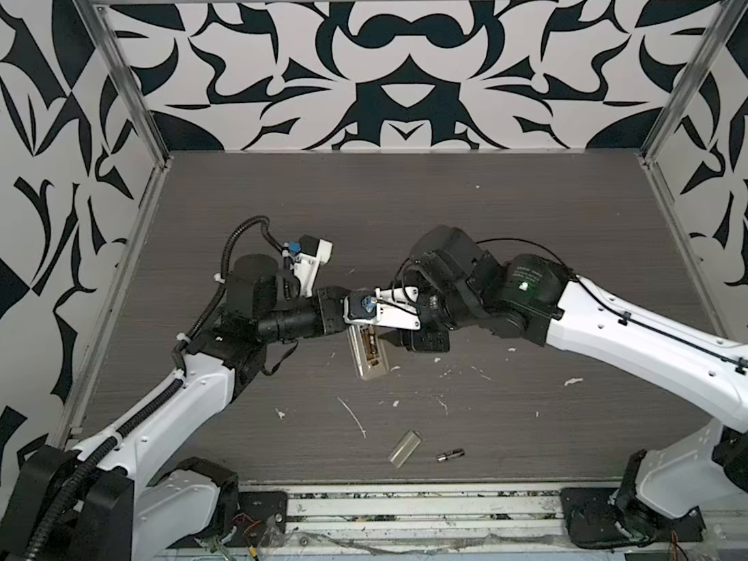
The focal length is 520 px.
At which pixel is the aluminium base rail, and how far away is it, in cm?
(362, 516), 76.5 cm
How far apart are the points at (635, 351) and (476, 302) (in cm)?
15.6
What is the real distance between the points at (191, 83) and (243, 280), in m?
0.652
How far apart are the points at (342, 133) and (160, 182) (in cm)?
44.5
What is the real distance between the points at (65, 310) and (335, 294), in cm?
51.2
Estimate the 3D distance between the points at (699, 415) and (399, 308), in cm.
30.5
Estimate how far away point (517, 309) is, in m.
0.508
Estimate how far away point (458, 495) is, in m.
0.786
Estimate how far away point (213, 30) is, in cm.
102.2
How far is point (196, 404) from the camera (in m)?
0.537
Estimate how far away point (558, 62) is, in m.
1.092
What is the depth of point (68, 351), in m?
0.928
